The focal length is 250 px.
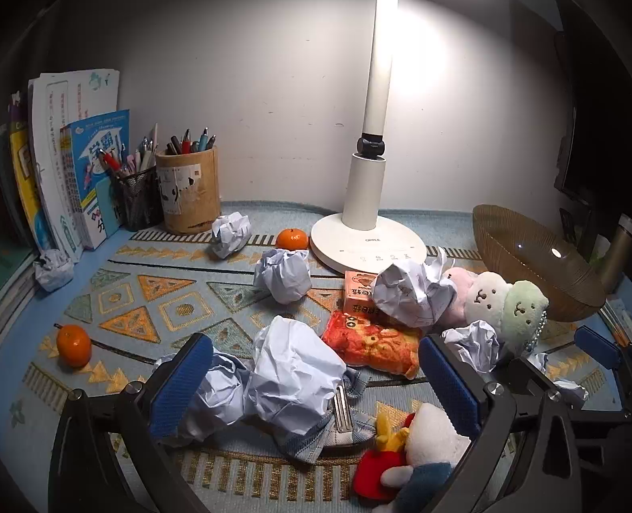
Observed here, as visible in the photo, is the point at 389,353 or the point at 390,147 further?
the point at 390,147

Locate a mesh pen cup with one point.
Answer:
[138,196]

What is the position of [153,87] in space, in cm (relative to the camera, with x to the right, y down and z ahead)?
(-28.0, -29.9, 28.2)

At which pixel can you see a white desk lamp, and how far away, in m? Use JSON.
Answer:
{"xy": [366, 233], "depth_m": 0.334}

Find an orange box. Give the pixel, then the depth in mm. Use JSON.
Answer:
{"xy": [358, 295], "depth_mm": 211}

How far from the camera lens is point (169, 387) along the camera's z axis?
0.218ft

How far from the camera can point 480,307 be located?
0.170 metres

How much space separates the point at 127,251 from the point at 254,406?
0.315m

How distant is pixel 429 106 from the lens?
1.026ft

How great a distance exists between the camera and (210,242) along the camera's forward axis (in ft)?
1.054

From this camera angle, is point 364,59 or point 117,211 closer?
point 364,59

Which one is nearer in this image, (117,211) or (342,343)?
(342,343)

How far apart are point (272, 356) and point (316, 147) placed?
32.8 centimetres

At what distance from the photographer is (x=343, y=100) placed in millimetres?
318

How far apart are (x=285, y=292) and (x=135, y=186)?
0.323 metres

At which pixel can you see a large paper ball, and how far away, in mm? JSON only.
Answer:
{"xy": [294, 377], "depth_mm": 118}

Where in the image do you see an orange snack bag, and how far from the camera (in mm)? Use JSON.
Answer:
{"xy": [372, 343], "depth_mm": 178}

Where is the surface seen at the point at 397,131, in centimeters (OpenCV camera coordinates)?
(12.9, -20.0, 34.1)

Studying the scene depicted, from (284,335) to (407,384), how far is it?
11.2cm

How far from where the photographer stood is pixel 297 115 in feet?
1.090

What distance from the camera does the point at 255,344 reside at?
134 mm

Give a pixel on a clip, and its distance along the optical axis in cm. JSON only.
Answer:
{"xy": [340, 421], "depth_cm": 12.9}

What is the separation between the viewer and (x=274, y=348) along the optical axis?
12.6cm
